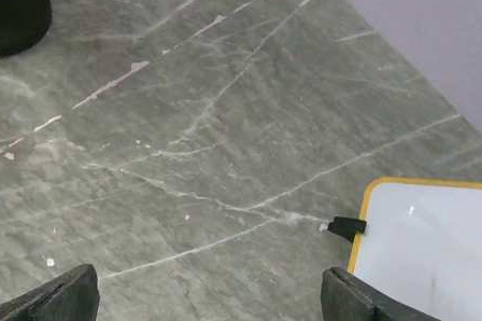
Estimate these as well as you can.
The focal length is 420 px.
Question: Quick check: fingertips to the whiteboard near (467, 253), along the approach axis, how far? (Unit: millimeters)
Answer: Around 131 mm

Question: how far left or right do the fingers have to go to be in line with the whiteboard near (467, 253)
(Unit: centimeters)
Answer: Right by 21.4 cm

